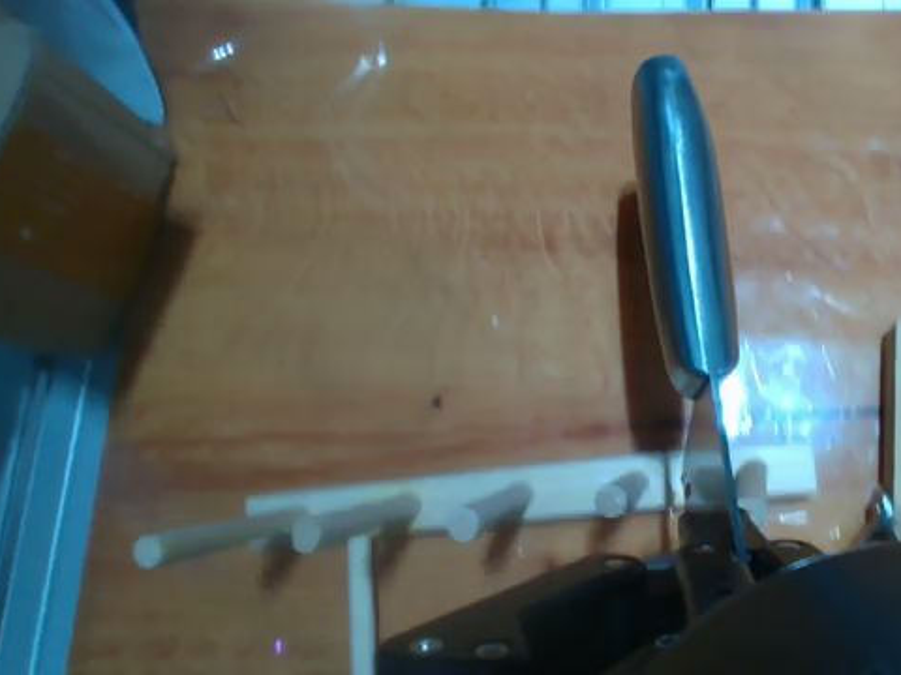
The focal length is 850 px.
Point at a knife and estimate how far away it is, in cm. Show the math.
Position in the image: (686, 252)
Edges: (656, 315), (734, 306)
Size in the image = sqrt((734 - 656)^2 + (315 - 306)^2) = 79 px
True size: about 2.2 cm
Depth = focal length * true size / size in the image = 850 * 2.2 / 79 = 23.7 cm
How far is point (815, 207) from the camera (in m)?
0.34
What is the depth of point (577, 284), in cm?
34.4
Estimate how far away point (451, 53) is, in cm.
37.2
